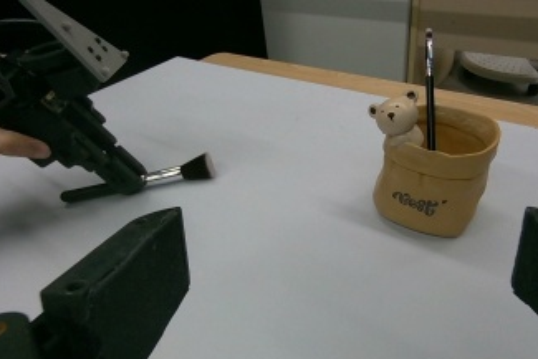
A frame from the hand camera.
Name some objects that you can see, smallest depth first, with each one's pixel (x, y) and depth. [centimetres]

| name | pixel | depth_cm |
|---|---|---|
| tan bear pot | [437, 192] | 24.6 |
| thin black brush | [431, 114] | 26.9 |

